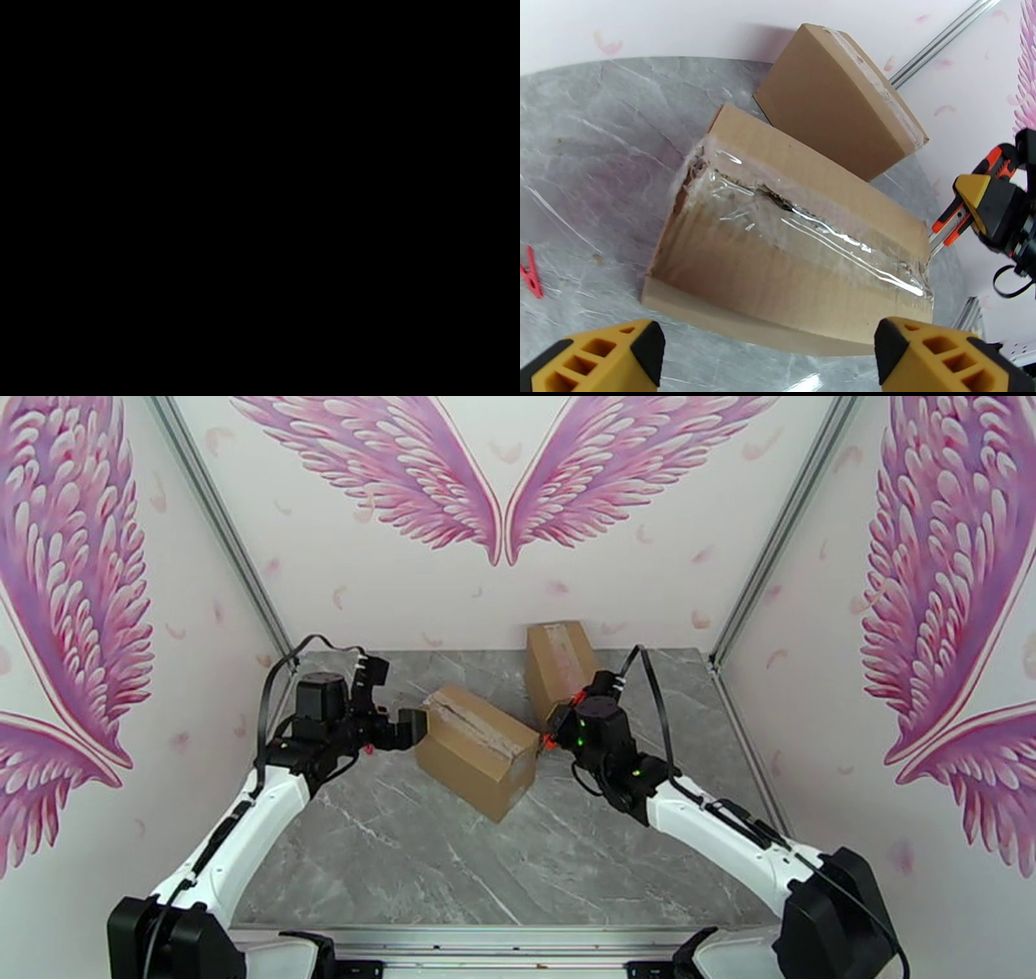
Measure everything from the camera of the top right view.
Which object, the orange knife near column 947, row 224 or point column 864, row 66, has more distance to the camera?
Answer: Point column 864, row 66.
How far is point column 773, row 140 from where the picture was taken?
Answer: Roughly 18.5 cm.
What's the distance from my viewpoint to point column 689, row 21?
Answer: Roughly 34.1 cm.
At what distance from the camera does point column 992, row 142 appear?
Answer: Roughly 54.3 cm.
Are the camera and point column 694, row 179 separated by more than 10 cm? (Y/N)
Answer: Y.
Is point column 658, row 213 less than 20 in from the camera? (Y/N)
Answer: Y.
